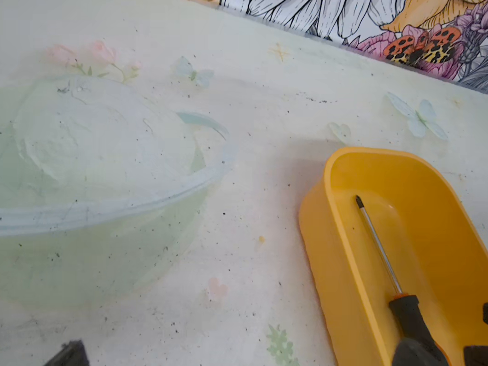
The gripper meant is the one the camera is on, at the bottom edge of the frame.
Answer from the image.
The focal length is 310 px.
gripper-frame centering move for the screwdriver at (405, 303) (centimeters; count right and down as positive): 14.4, 12.6
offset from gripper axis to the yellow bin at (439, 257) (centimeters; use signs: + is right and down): 19.7, 11.5
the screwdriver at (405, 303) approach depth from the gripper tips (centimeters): 14.2
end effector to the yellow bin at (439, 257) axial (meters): 0.188
